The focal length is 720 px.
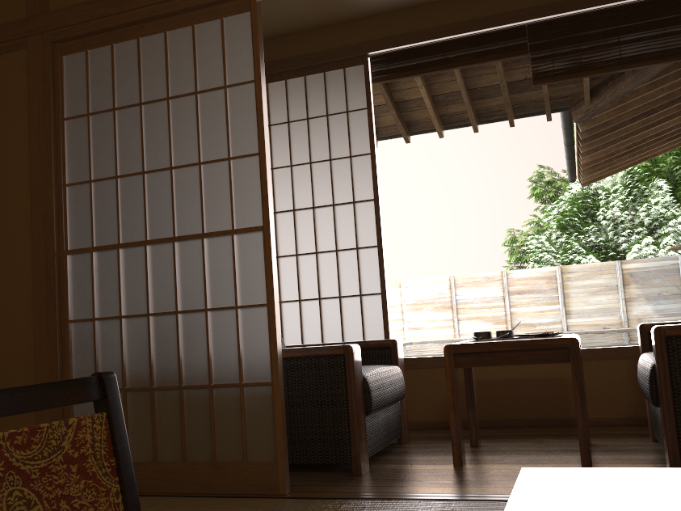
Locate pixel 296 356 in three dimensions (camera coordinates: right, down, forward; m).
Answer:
(-0.19, 0.42, 3.02)

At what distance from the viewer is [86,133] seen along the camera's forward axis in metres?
6.84

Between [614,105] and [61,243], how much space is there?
4512 millimetres

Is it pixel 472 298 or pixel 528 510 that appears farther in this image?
pixel 472 298

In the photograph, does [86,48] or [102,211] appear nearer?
[86,48]

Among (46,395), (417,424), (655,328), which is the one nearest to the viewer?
(46,395)

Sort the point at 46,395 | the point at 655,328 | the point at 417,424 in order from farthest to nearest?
1. the point at 417,424
2. the point at 655,328
3. the point at 46,395

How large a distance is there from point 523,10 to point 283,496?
303 centimetres

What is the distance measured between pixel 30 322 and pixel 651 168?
613 inches

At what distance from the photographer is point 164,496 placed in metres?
2.74

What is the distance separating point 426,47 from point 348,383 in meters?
2.36

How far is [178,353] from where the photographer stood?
2826mm

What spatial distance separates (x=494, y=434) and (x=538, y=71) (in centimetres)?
207

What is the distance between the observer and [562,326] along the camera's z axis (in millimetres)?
9735

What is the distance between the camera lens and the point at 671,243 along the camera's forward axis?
43.0 feet

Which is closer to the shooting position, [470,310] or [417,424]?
[417,424]

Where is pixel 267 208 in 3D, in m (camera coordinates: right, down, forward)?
(-0.28, -0.18, 2.75)

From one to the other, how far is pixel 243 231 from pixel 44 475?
1793 mm

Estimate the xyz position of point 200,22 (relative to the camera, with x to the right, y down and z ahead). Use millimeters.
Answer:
(-573, -956, 2919)

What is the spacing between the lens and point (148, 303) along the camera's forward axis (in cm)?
289

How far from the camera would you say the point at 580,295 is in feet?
31.9

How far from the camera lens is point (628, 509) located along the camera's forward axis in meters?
0.85

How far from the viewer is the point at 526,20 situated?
4.14 meters
